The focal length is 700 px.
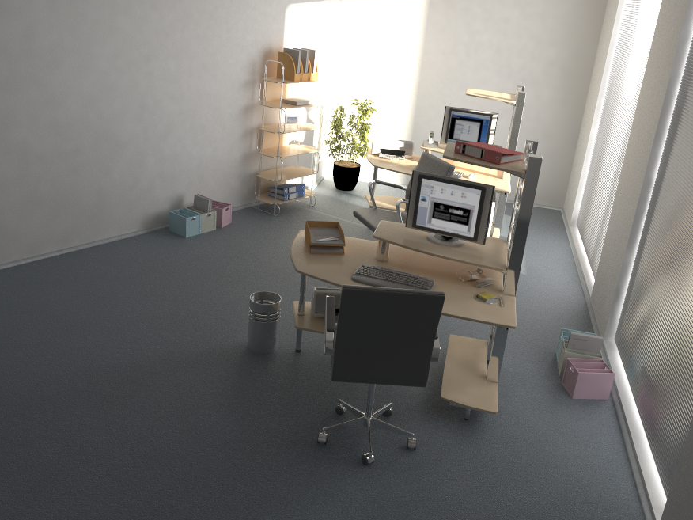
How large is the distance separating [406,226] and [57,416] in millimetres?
2332

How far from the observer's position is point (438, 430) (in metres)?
4.08

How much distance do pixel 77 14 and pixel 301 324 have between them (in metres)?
3.05

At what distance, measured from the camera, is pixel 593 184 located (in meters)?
7.09

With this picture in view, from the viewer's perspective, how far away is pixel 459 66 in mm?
8227

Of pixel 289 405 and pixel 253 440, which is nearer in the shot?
pixel 253 440

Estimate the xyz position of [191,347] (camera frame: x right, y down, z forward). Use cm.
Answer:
(-103, 58, 469)

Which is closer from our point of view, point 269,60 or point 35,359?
point 35,359

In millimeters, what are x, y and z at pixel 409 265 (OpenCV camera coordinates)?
(397, 35, 4435)

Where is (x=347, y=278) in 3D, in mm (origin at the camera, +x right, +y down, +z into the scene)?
(7, 107, 4159)

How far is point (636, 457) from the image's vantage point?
3.96 metres

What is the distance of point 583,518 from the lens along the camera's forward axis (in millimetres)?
3505

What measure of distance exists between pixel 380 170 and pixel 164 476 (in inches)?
234

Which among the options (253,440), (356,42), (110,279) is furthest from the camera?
(356,42)

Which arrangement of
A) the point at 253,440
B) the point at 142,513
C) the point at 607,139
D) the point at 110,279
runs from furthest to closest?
the point at 607,139 → the point at 110,279 → the point at 253,440 → the point at 142,513

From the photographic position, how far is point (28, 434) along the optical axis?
12.1 feet

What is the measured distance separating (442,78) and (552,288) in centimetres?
326

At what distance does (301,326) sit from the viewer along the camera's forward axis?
4.51 metres

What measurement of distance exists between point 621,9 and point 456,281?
14.1ft

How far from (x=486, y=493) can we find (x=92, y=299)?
10.4ft

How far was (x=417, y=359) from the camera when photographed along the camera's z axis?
3.52 metres

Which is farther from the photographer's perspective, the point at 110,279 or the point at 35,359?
the point at 110,279

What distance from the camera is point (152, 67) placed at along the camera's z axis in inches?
239
